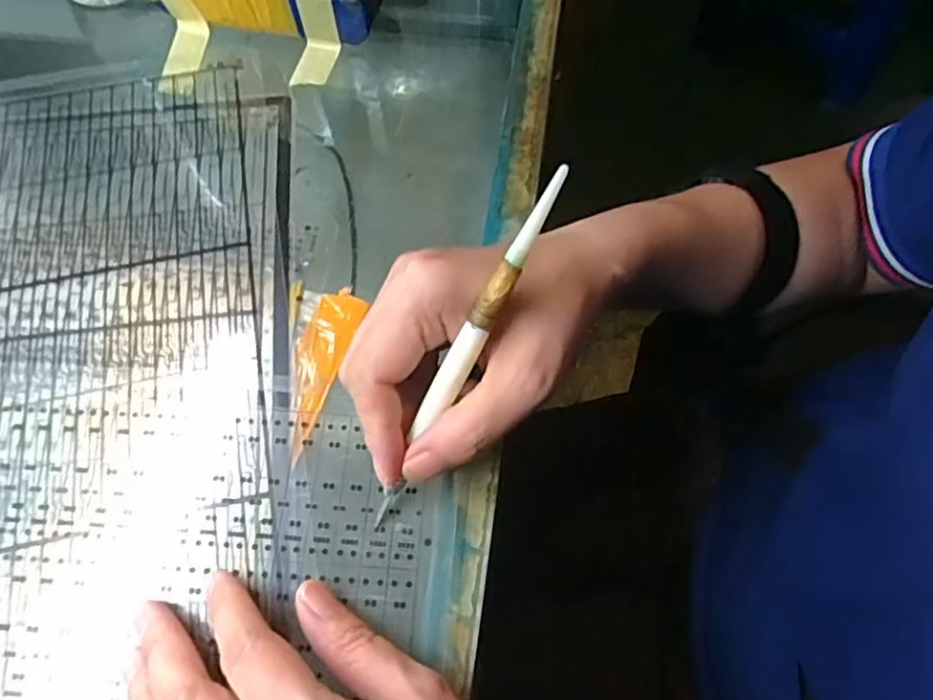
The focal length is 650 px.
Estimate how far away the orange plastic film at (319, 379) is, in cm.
28.4
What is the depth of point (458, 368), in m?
0.233
